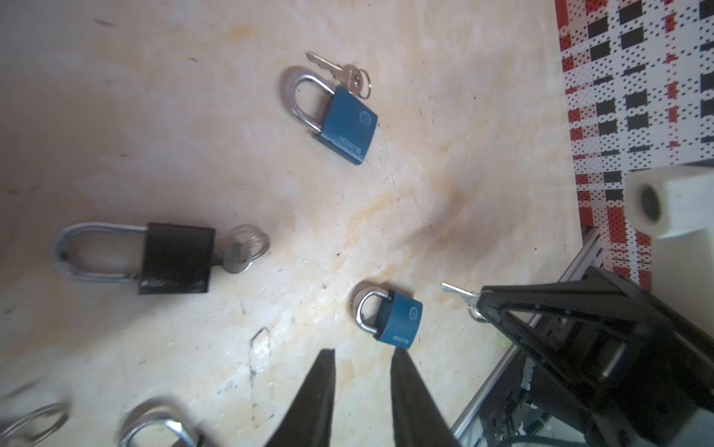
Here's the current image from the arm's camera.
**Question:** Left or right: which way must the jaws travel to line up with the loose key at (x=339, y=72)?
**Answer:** left

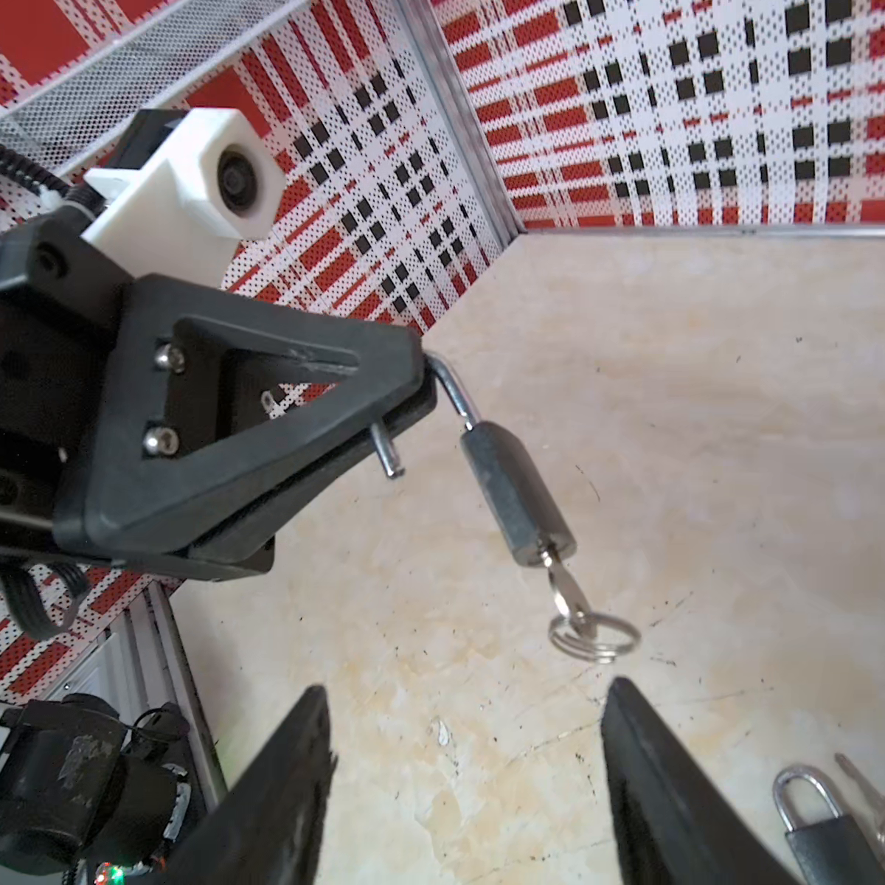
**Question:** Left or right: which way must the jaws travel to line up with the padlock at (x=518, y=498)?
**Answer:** right

